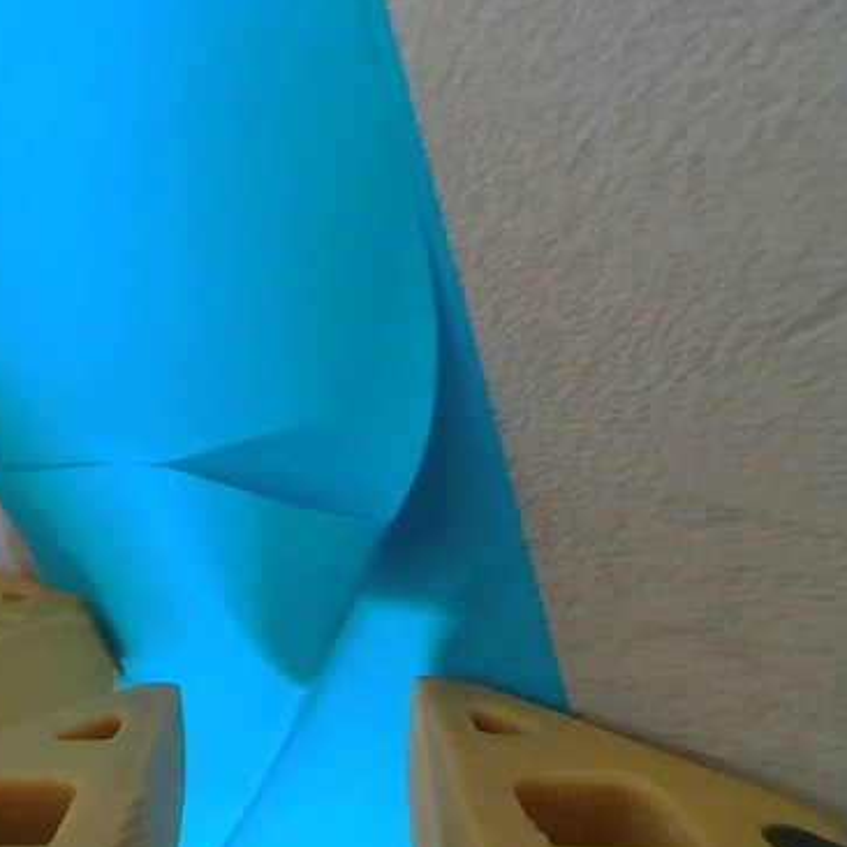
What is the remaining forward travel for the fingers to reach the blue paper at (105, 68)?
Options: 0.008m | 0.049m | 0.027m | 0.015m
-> 0.027m
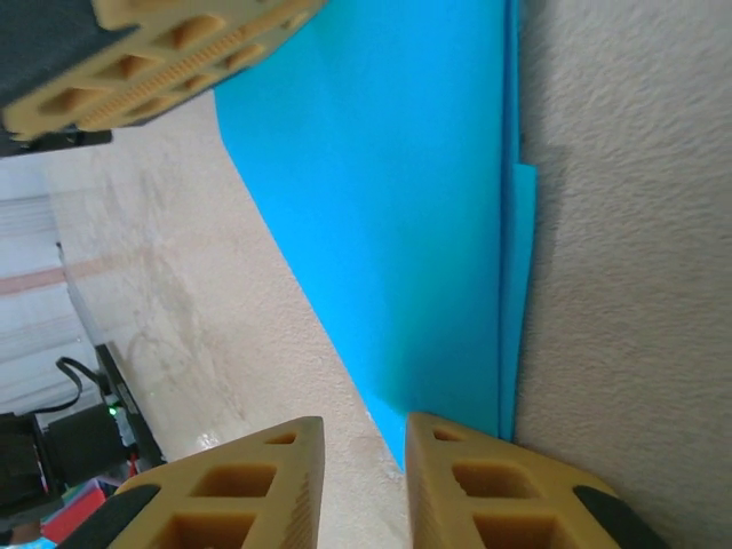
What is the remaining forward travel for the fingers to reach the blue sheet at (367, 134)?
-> 0.017m
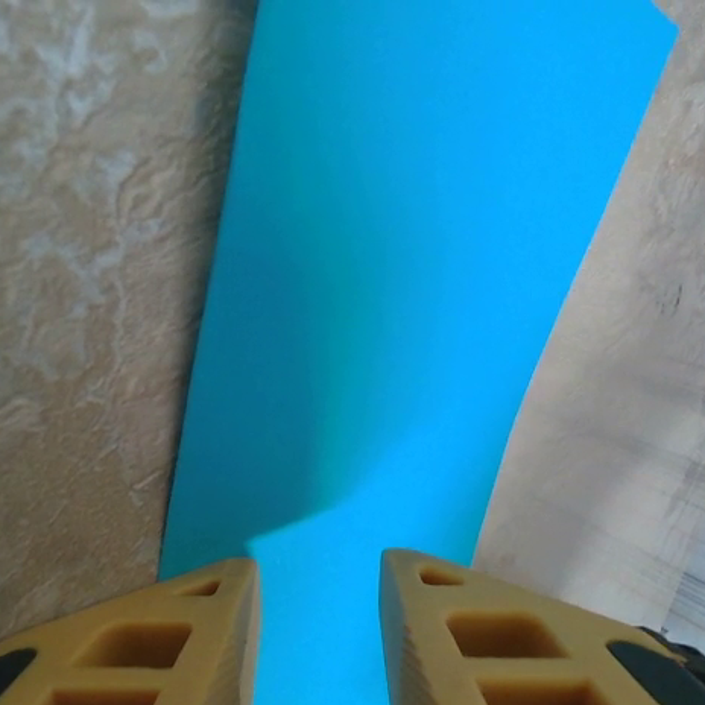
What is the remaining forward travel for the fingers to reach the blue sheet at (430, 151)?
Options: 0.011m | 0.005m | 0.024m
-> 0.024m
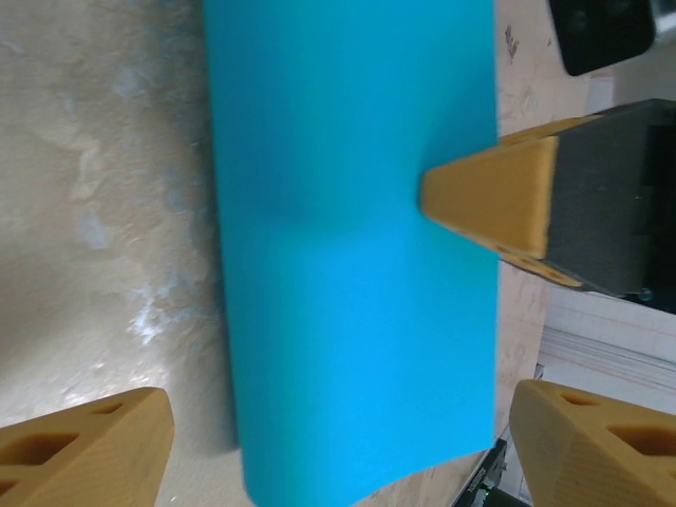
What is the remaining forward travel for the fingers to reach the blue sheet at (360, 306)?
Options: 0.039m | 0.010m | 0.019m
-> 0.039m
